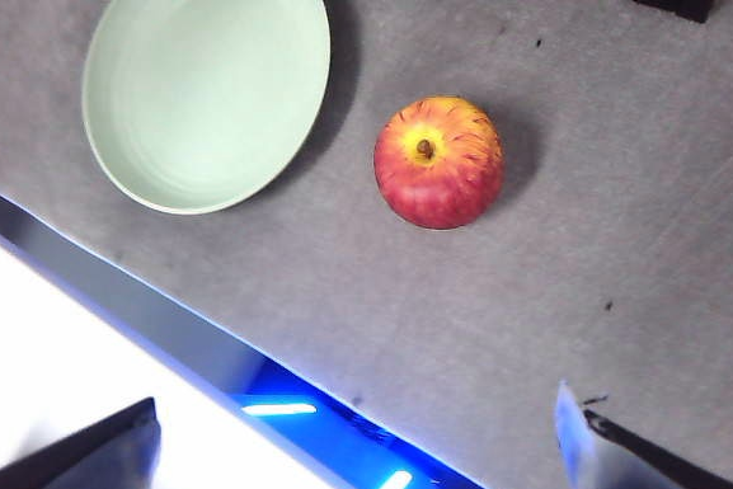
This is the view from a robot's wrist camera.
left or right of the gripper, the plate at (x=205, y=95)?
left
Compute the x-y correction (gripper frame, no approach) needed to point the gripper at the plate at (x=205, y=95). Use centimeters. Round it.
left by 12 centimeters; up by 6 centimeters
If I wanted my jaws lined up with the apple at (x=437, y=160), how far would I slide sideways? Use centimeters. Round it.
right by 4 centimeters
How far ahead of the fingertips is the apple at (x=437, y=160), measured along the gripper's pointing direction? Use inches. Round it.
roughly 8 inches
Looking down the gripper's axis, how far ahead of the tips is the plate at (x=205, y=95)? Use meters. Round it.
roughly 0.33 meters
